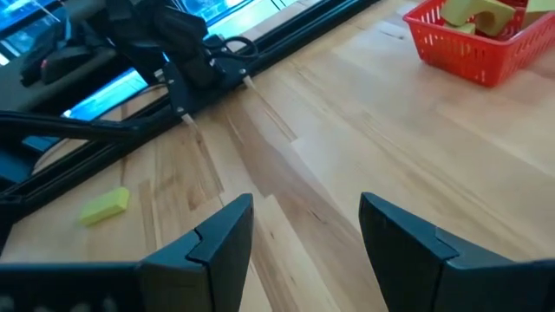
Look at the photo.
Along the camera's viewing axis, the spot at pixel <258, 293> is 219 mm out.
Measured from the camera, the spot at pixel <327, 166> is 275 mm away.
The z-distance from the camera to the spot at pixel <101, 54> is 608 mm.
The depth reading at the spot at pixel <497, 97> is 257 mm.
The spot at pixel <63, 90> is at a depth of 591 mm.
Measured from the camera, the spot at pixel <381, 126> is 284 mm away.
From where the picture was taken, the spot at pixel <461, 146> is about 239 mm away.
